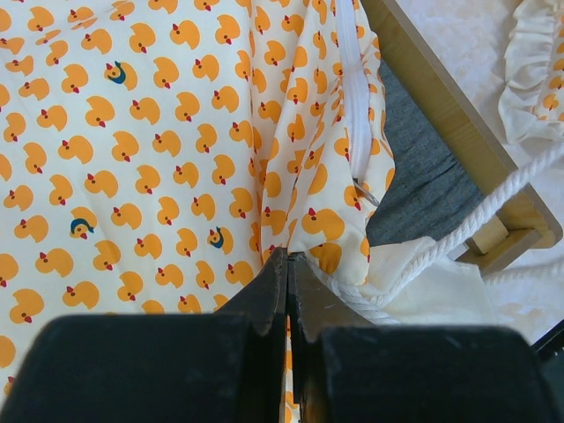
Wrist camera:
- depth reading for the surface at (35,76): 19.0cm
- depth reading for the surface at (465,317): 14.8cm
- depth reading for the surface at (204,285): 20.3cm
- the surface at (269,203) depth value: 19.0cm
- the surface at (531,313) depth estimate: 36.0cm
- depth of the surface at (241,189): 19.5cm
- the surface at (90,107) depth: 18.5cm
